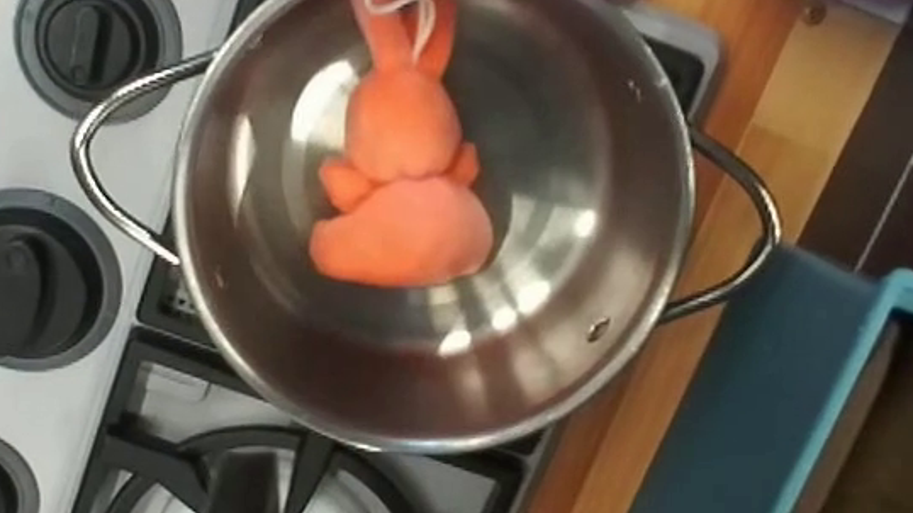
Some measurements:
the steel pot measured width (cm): 12
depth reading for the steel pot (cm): 34
